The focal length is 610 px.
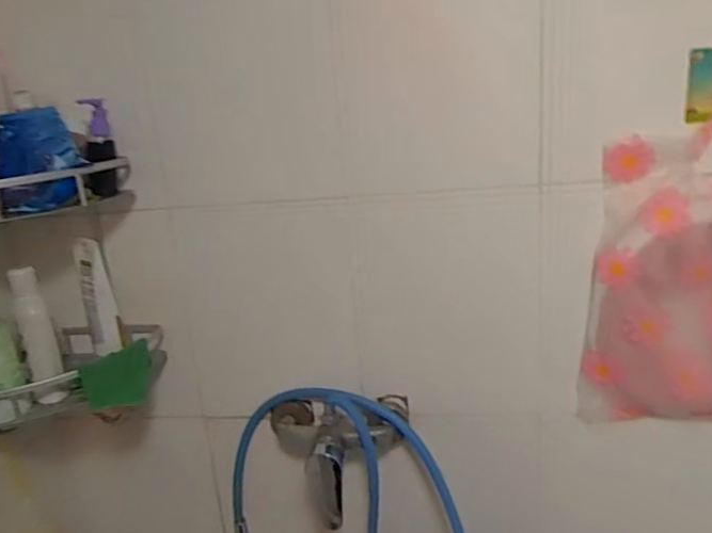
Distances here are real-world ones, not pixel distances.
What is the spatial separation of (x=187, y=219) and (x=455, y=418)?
483mm

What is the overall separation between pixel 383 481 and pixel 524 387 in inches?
10.20

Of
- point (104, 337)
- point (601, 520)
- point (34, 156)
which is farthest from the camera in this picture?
point (601, 520)

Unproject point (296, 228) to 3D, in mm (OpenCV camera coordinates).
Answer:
(-86, -55, 879)

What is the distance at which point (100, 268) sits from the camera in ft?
2.67

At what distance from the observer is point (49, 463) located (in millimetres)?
860

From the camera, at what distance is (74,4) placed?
0.81 meters

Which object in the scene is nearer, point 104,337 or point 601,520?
point 104,337

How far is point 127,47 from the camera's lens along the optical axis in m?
0.81

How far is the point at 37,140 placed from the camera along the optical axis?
726 mm

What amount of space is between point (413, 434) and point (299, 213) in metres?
0.35

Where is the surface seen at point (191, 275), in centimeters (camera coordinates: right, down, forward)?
(-24.2, 1.3, 89.2)

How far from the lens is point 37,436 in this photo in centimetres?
83.9

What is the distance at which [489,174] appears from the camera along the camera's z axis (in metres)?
0.81

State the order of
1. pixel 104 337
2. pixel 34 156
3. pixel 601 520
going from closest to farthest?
pixel 34 156
pixel 104 337
pixel 601 520

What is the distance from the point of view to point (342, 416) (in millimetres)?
846

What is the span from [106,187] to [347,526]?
628mm

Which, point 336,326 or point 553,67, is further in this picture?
point 336,326

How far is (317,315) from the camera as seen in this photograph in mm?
904

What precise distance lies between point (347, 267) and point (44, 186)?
40.8 cm

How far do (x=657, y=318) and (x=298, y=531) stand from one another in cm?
62.0

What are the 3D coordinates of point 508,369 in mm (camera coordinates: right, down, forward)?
(213, 144, 865)
